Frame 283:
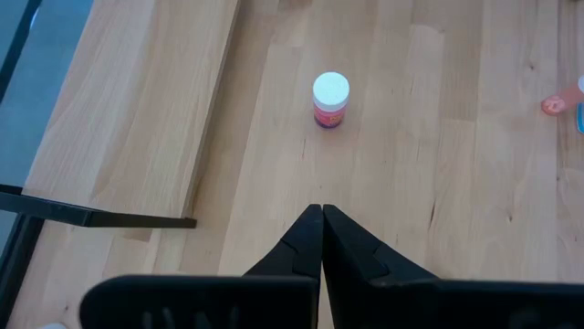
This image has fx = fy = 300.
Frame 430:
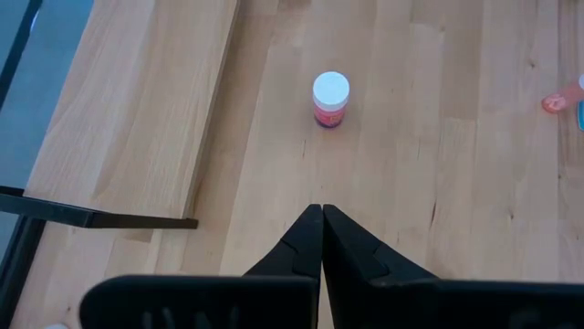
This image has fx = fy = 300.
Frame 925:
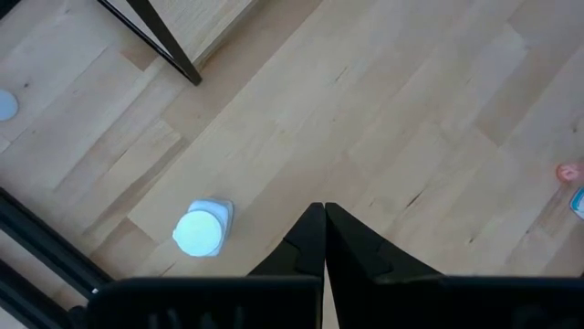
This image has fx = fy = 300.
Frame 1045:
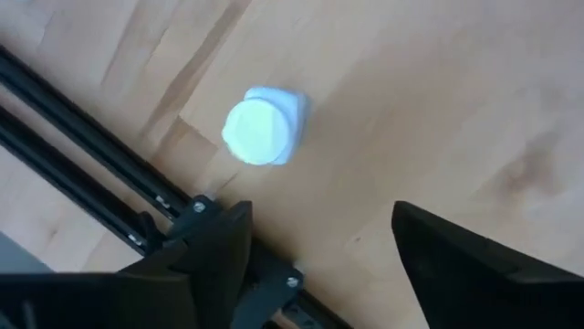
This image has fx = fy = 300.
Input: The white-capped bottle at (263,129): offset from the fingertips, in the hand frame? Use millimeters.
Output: left by 28, up by 18 and forward by 70
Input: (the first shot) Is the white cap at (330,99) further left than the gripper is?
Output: No.
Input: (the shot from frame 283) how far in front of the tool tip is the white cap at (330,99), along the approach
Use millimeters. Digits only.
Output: 224
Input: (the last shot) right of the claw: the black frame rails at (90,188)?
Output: No.
